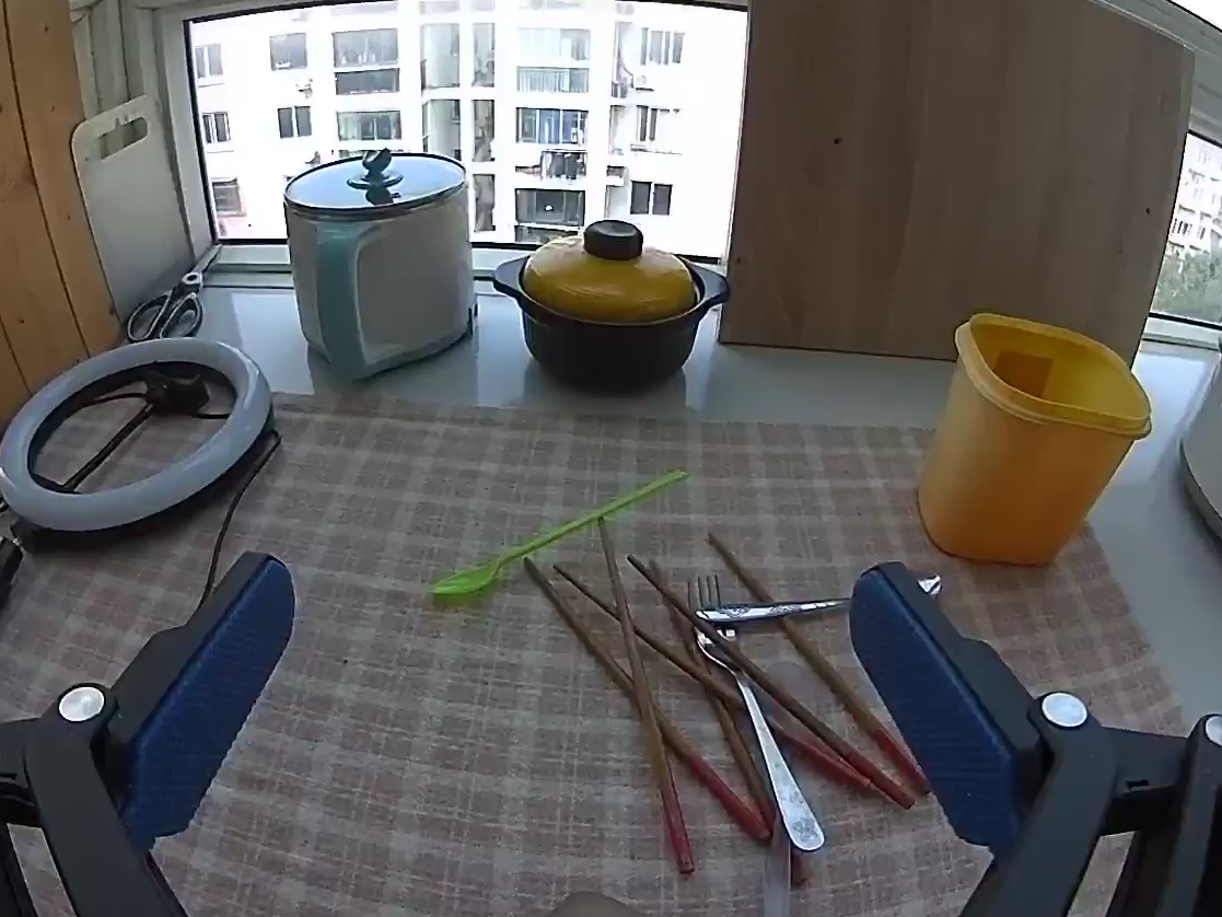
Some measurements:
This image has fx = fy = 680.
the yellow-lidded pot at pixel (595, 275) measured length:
14.0cm
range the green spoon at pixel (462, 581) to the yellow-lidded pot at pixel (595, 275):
26.4cm
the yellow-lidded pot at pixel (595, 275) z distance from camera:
53.2cm
